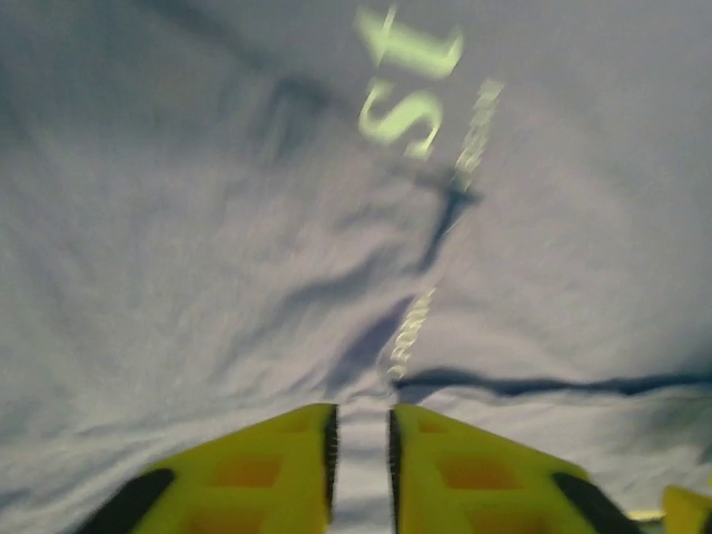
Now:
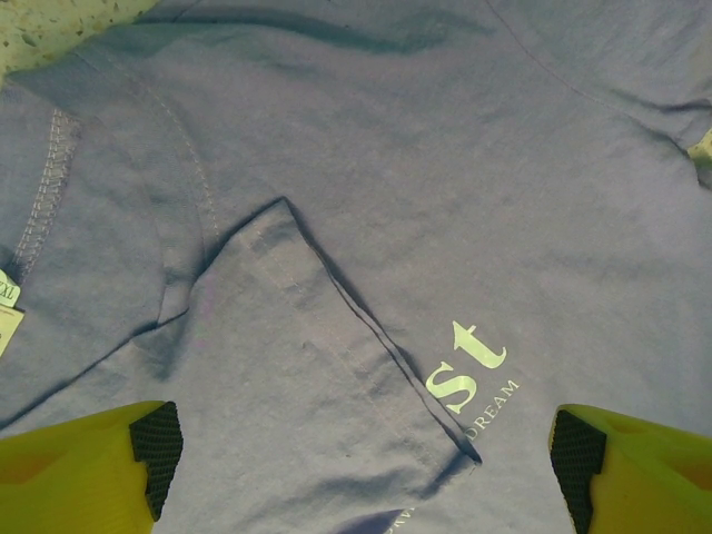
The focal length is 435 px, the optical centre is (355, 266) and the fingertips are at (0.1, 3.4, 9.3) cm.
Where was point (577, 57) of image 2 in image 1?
out of view
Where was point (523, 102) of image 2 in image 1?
out of view
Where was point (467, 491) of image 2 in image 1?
[491, 259]
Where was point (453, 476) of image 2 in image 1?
[449, 230]
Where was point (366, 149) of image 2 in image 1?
out of view
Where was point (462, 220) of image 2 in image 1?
out of view
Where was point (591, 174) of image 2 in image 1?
out of view
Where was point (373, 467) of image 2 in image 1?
[341, 258]
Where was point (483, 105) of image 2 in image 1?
out of view
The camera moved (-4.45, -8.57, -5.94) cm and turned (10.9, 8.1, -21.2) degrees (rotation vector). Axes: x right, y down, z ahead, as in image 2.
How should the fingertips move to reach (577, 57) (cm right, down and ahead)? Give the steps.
In image 1: out of view, so can't triangulate
Depth ~ 20.1 cm
Right of the camera ~ 10.4 cm
Down from the camera ~ -9.8 cm
Offset = (right, down, depth) - fingertips = (10.4, -9.8, 20.1) - (0.1, 3.4, 9.3) = (10.3, -13.2, 10.8) cm
Is that point where the fingertips would close? no
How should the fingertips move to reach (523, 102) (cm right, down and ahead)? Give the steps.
In image 1: out of view, so can't triangulate
Depth ~ 20.0 cm
Right of the camera = (x - centre x) * depth / focal length = (523 - 355) * 20.0 / 435 = 7.7 cm
Down from the camera = (y - centre y) * depth / focal length = (102 - 266) * 20.0 / 435 = -7.5 cm
Offset = (right, down, depth) - fingertips = (7.7, -7.5, 20.0) - (0.1, 3.4, 9.3) = (7.6, -10.9, 10.7) cm
Is that point where the fingertips would close? no
